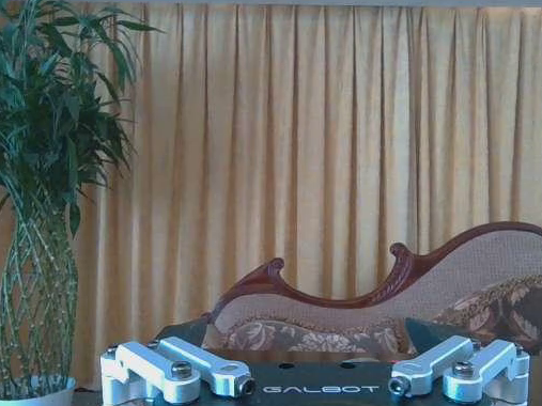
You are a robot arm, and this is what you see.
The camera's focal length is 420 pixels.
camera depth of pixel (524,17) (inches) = 96.6
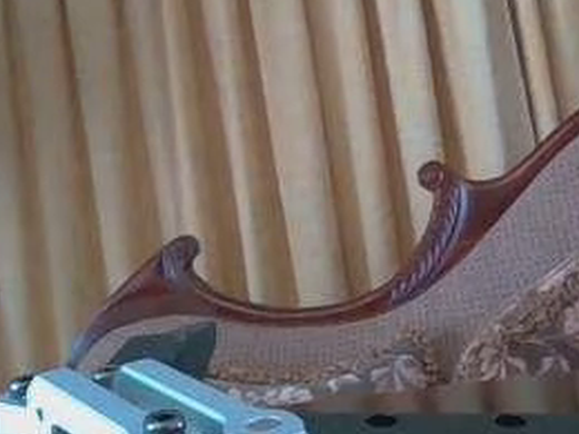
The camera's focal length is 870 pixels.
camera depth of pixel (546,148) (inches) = 67.6
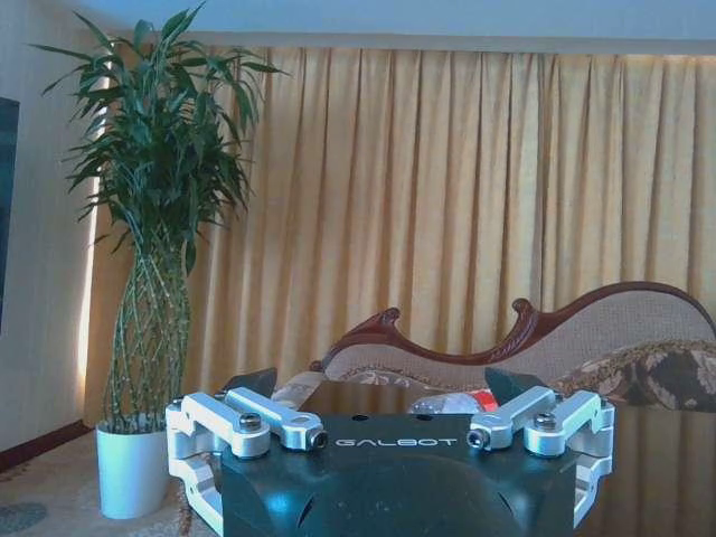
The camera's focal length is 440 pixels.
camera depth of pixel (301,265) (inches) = 97.5
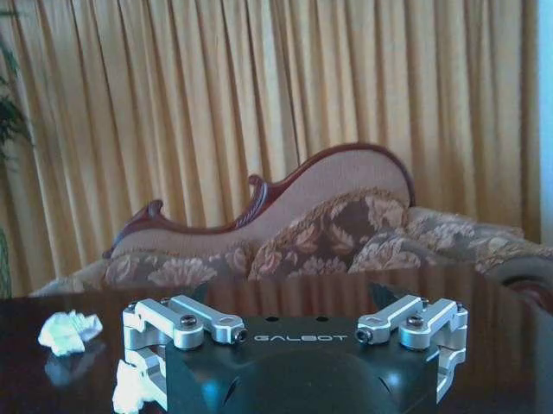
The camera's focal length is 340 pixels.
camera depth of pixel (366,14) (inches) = 83.4
